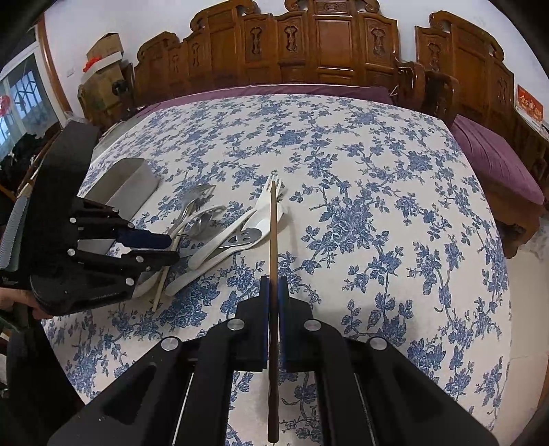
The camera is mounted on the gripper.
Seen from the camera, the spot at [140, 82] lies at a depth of 129.9 cm.
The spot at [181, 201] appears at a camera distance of 29.0 cm.
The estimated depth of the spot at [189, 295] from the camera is 19.9 cm.
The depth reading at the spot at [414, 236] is 20.1 cm.
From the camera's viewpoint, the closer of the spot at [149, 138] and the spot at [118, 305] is the spot at [118, 305].
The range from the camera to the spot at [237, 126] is 42.0 cm.
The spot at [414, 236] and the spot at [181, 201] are 31.4 cm apart.
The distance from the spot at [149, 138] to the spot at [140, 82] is 162.0 cm.
